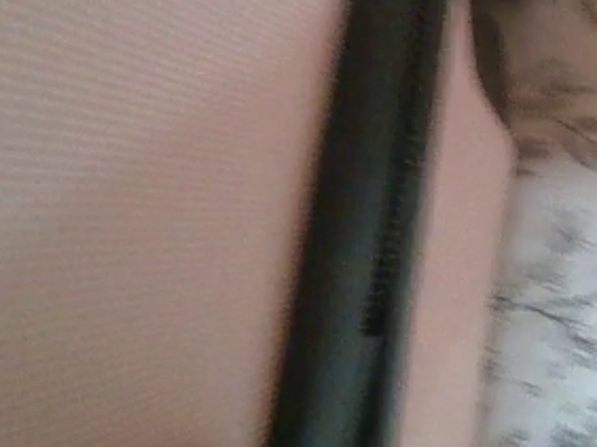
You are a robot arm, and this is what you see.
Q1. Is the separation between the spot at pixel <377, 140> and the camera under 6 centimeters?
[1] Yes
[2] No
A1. 2

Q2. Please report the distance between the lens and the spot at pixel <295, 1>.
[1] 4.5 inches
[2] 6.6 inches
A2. 1

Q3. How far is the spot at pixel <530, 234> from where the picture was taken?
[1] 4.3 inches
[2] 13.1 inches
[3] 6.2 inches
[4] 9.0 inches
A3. 4

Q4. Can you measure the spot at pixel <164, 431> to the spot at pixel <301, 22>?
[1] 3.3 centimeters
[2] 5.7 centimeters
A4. 2

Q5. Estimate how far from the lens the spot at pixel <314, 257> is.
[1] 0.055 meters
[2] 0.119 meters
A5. 2

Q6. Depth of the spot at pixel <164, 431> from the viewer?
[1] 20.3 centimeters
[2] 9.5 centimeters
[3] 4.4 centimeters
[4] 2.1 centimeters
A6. 2

